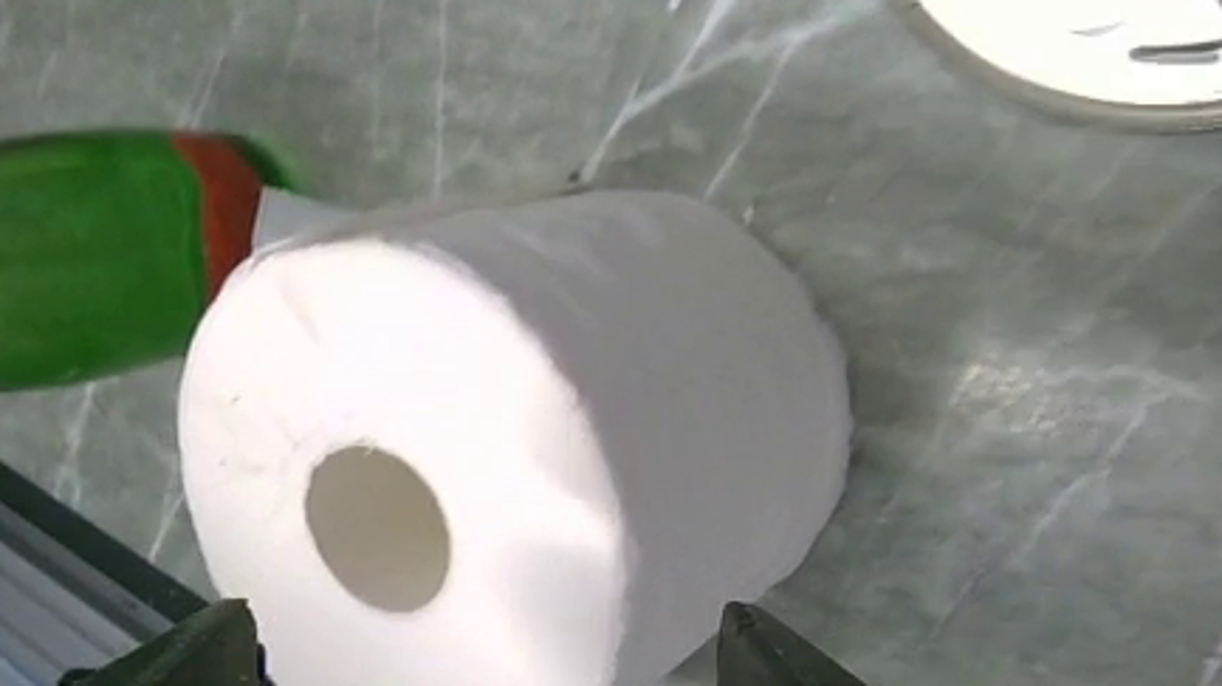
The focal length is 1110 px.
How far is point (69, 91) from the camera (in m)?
0.38
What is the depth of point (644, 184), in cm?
26.6
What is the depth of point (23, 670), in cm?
53.1
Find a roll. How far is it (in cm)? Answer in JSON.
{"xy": [498, 444], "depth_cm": 18.5}
